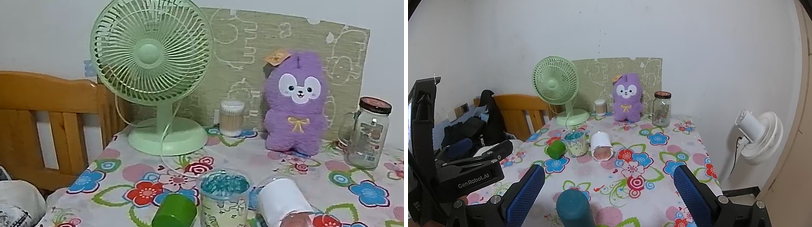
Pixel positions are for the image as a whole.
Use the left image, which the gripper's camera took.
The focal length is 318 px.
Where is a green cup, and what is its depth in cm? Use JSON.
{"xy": [175, 217], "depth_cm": 40.5}
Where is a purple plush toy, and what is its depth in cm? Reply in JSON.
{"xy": [295, 102], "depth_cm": 63.8}
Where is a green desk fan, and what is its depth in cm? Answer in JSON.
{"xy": [153, 72], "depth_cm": 53.5}
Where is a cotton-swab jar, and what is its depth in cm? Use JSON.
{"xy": [232, 116], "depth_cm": 72.7}
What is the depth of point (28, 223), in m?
0.62
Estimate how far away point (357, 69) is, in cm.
67.2
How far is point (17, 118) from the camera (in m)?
0.84
